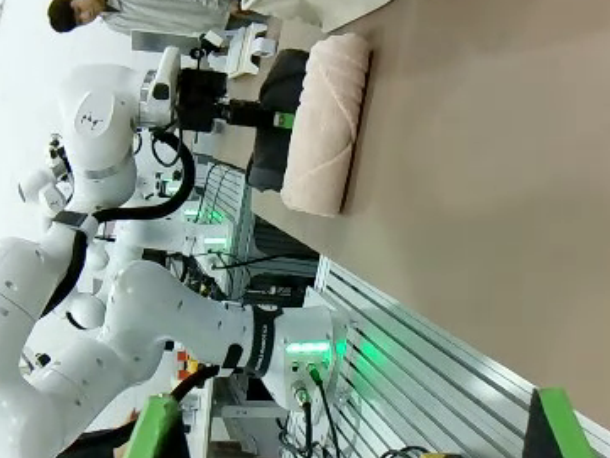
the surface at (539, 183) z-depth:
0.398 m
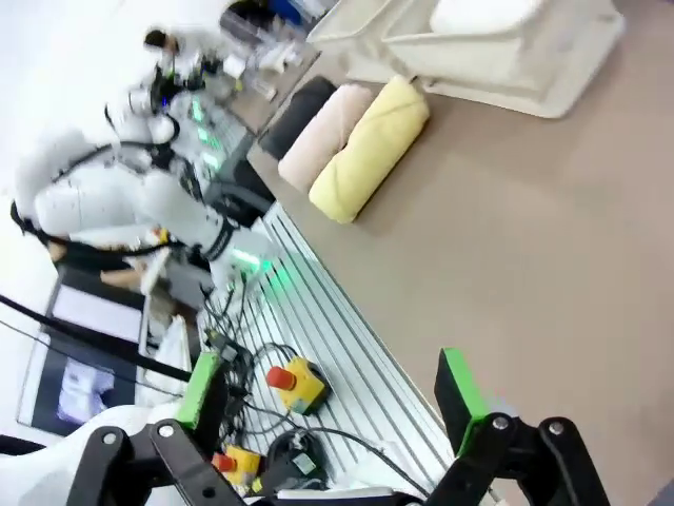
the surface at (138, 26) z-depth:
3.655 m
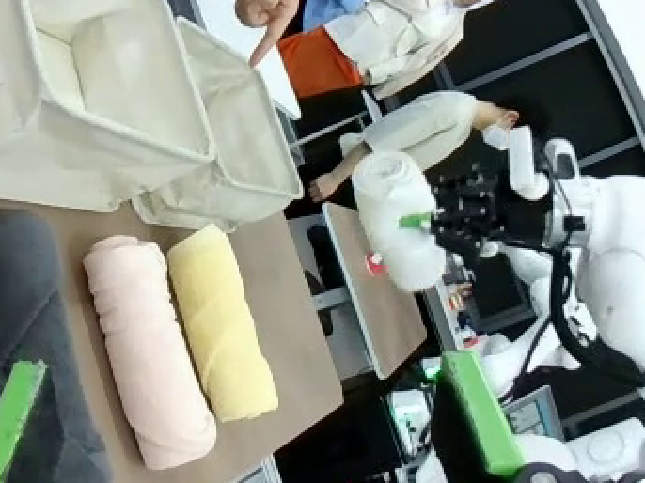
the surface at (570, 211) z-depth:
0.768 m
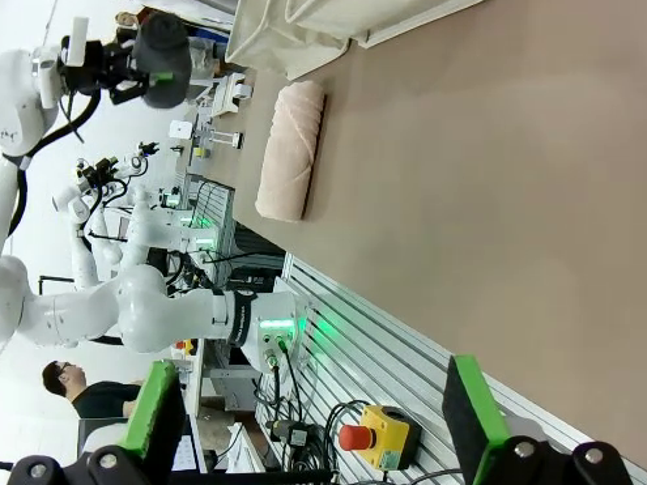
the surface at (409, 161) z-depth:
0.486 m
